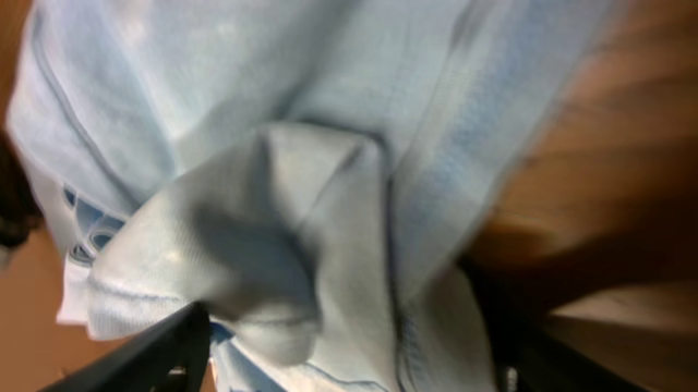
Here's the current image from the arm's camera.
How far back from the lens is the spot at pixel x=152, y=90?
98 mm
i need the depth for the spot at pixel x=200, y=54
83 mm
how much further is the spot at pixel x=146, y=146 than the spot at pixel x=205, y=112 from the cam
25 mm
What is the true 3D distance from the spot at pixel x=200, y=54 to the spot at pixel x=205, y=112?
16 mm
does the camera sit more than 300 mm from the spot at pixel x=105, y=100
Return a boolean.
false
